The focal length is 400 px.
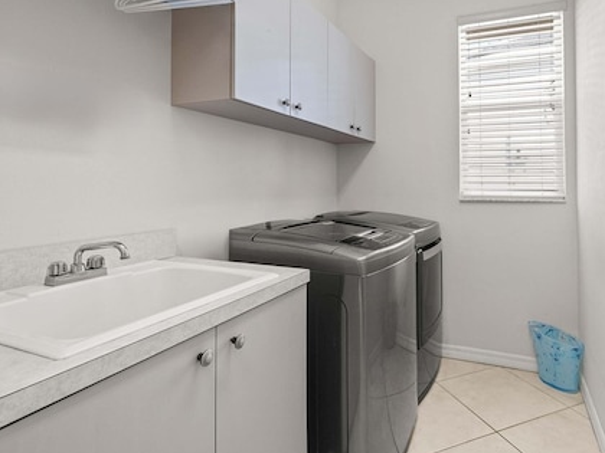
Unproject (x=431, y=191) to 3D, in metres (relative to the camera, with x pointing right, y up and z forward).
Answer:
(0.91, 0.24, 2.71)

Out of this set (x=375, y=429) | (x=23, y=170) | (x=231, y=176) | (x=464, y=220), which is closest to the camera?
(x=23, y=170)

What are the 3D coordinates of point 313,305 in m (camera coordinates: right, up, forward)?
(0.05, -0.29, 1.52)

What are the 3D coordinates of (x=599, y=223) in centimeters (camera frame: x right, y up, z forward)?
(132, 1, 162)

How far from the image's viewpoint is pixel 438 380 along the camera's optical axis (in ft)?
8.01

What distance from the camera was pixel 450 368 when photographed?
8.48ft

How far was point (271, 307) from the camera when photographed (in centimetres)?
119

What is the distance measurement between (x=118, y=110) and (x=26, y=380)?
1076 millimetres

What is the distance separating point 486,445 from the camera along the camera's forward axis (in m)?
1.80

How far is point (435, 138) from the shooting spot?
2664mm

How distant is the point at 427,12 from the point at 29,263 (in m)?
2.67

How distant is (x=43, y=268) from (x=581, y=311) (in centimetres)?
259

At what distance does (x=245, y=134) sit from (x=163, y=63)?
1.76 feet

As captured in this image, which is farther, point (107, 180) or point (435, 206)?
point (435, 206)

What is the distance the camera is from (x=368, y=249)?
4.92ft

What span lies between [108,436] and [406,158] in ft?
7.97

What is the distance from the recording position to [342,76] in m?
2.32

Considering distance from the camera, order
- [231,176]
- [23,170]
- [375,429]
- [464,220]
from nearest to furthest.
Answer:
[23,170] < [375,429] < [231,176] < [464,220]

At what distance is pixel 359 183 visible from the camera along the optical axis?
2.95 metres

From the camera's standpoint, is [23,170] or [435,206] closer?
[23,170]

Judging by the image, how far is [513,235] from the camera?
2470 millimetres

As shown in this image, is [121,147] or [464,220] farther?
[464,220]

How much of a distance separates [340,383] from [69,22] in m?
1.49
